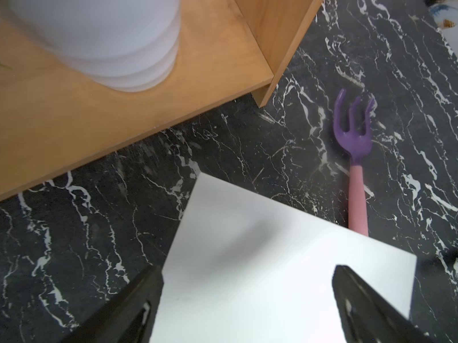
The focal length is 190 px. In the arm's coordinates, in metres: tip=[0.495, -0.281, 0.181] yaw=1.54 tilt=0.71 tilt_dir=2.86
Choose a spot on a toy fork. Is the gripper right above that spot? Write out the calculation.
Toy fork: pixel (355, 142)
Going straight down, the gripper lands at: (224, 236)
Error right in the picture ≈ 0.209 m
Error up in the picture ≈ 0.133 m
Picture right, in the arm's axes = (cos(yaw), sin(yaw)) = (cos(1.54), sin(1.54)) = (0.031, 1.000)
Picture up, in the arm's axes = (-sin(yaw), cos(yaw)) = (-1.000, 0.031)
Move = error right * picture right + error up * picture up = 0.209 * (0.031, 1.000) + 0.133 * (-1.000, 0.031) = (-0.127, 0.213) m
Target = tip + move = (0.495, -0.281) + (-0.127, 0.213) = (0.368, -0.068) m
Distance to move = sqrt((-0.127)^2 + 0.213^2) = 0.248 m
Lined up (within 0.02 m)? 0.248 >= 0.02, so no
